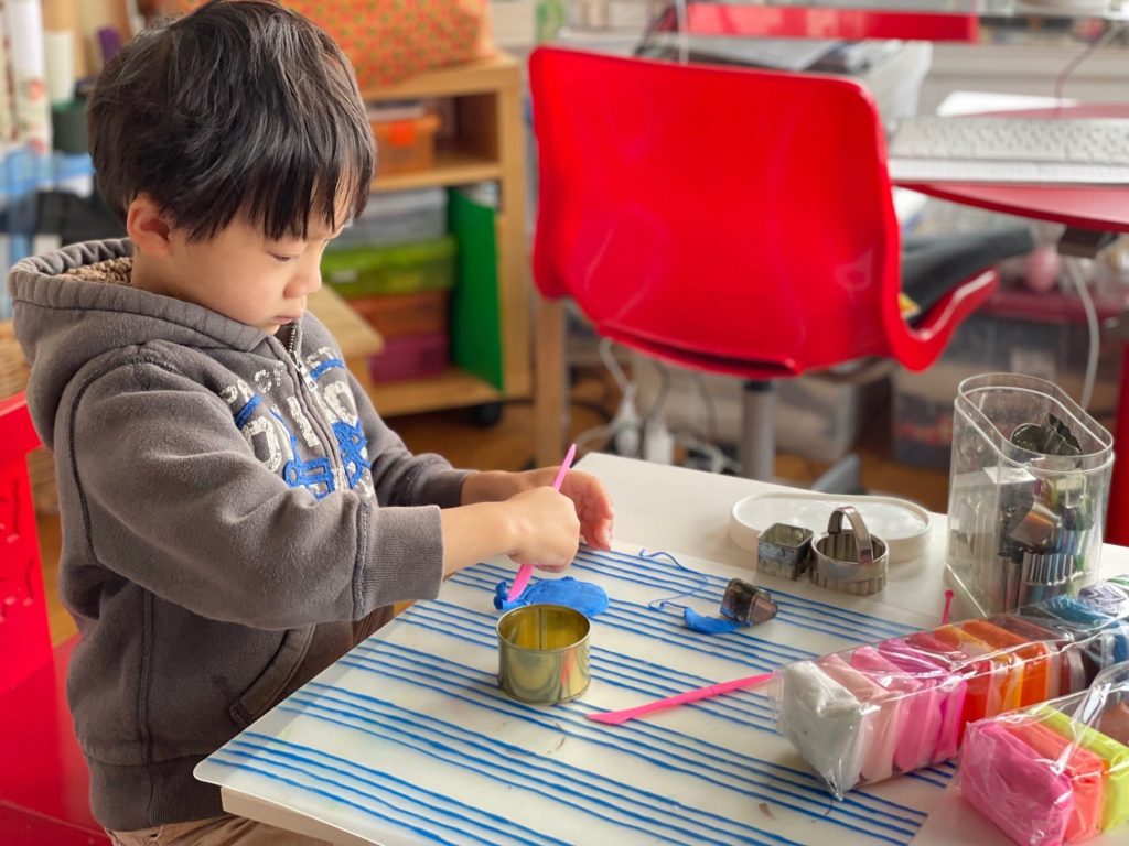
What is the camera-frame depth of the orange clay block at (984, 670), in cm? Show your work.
Edges: (979, 619), (979, 719)
Actual span across the line of sight ≈ 5.8 cm
Span in pixels = 719 − 619 = 100 px
Focal length ≈ 1420 px
Distance from the camera = focal length × actual span ÷ span in pixels = 1420 × 5.8 ÷ 100 = 82.4 cm
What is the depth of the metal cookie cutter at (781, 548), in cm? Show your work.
Edges: (784, 523), (784, 579)
Actual span across the line of sight ≈ 4.0 cm
Span in pixels = 579 − 523 = 56 px
Distance from the camera = focal length × actual span ÷ span in pixels = 1420 × 4.0 ÷ 56 = 101.4 cm
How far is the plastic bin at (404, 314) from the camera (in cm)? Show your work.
Edges: (348, 302), (449, 293)
Actual span across the line of sight ≈ 19.1 cm
Span in pixels = √((449 − 348)² + (302 − 293)²) = 101 px
Distance from the camera = focal length × actual span ÷ span in pixels = 1420 × 19.1 ÷ 101 = 268.5 cm
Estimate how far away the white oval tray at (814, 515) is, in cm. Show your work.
Edges: (730, 514), (930, 531)
Actual span across the line of sight ≈ 15.5 cm
Span in pixels = √((930 − 730)² + (531 − 514)²) = 201 px
Distance from the camera = focal length × actual span ÷ span in pixels = 1420 × 15.5 ÷ 201 = 109.5 cm
